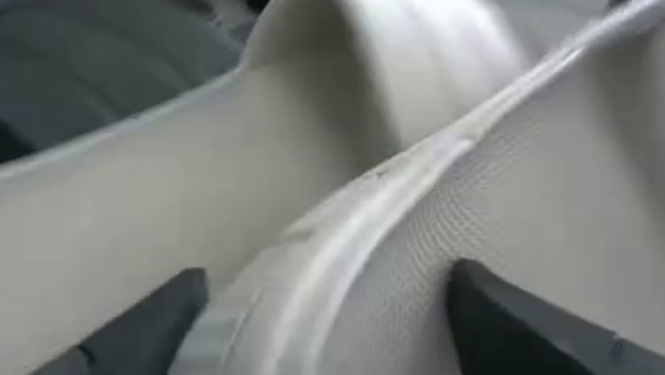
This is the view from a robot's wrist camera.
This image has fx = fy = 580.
What's the additional depth of pixel (x=78, y=202) compared with pixel (x=259, y=317)?
Answer: 0.072m
What's the additional depth of pixel (x=87, y=87) compared with pixel (x=596, y=236)?
Answer: 0.035m
What's the additional depth of pixel (x=657, y=147) compared with pixel (x=492, y=243)?
Answer: 0.030m
distance from camera to pixel (x=264, y=317)?
Answer: 0.076m
Estimate the true distance between pixel (x=78, y=202) and pixel (x=596, y=236).
Answer: 0.126m
how far apart pixel (x=259, y=317) and pixel (x=87, y=87)
Answer: 0.118m
